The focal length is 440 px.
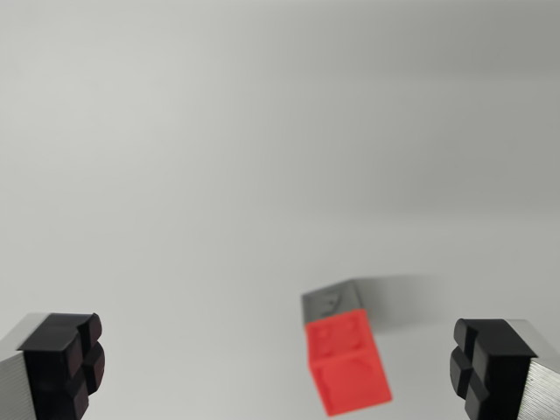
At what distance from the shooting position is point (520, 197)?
40.8 centimetres

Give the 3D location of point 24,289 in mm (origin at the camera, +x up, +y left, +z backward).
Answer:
(-77, 258, -440)

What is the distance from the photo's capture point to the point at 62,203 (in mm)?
408

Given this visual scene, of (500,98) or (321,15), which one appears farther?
(500,98)

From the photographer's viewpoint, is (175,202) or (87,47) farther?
(175,202)

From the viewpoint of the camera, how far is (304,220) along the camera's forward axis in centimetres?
41.5

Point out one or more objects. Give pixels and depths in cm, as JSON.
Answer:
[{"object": "grey cube", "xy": [332, 300], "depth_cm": 41.9}, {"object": "red cube", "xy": [350, 363], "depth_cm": 34.3}]

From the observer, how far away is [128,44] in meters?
0.360

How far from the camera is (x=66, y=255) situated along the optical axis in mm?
427

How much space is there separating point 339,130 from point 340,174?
0.040m

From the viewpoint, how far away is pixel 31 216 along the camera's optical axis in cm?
41.3

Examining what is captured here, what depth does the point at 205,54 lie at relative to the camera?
362 mm

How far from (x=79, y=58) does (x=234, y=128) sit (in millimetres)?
136

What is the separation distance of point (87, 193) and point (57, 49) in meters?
0.123

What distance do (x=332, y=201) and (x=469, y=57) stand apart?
0.165 metres

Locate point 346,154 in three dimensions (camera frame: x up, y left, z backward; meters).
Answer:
(0.050, -0.052, -0.392)

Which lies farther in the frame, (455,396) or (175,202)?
(455,396)

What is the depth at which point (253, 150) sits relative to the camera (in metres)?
0.391
